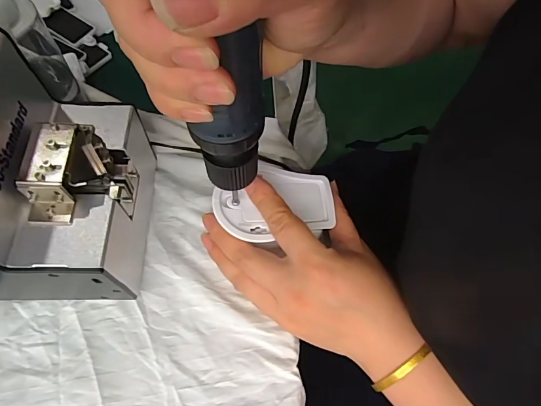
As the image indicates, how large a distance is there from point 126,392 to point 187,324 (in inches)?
2.35

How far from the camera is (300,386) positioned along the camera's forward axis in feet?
0.907

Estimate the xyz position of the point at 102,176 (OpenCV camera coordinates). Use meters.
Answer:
(-0.112, -0.018, 0.256)

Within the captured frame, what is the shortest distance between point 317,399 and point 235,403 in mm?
182

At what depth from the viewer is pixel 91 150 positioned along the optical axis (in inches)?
9.83

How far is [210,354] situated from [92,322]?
92 millimetres

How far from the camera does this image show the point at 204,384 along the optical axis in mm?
272

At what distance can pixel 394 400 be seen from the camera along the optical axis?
0.265 m

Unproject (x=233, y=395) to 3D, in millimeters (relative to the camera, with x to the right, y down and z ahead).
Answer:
(-26, 136, 270)

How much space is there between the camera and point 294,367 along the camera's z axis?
0.917 ft

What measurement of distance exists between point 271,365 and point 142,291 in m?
0.114

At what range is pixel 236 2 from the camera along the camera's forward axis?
108 millimetres

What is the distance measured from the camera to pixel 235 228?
26.9 cm

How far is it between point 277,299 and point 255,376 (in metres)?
0.065

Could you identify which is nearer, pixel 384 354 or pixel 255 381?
pixel 384 354

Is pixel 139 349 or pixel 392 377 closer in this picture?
pixel 392 377

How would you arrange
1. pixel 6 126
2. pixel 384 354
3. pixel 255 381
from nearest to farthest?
pixel 6 126, pixel 384 354, pixel 255 381

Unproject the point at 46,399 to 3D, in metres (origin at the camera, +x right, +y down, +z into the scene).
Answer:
(-0.154, 0.135, 0.264)

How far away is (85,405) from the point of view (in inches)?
10.34

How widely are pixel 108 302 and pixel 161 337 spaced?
5.0 cm

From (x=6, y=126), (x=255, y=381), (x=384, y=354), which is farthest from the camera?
(x=255, y=381)

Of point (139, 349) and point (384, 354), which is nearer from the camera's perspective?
point (384, 354)

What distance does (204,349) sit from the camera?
11.09 inches
